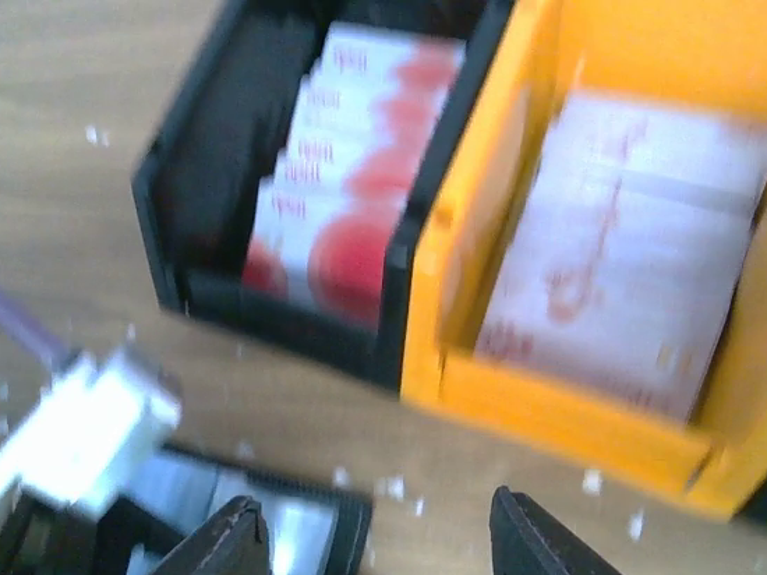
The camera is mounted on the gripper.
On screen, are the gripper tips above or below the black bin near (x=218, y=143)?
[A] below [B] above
[A]
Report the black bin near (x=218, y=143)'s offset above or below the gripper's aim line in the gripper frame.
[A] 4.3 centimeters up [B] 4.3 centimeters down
[A]
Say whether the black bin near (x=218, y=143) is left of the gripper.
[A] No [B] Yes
[B]
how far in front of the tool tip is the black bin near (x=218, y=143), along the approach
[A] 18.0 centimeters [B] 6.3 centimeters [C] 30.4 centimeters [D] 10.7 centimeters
[A]
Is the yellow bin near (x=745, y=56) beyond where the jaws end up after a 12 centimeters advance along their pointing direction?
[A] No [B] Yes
[B]
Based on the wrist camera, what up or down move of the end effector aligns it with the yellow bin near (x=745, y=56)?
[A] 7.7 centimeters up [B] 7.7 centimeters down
[A]
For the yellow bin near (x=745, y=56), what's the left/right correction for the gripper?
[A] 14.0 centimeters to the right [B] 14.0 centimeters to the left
[A]
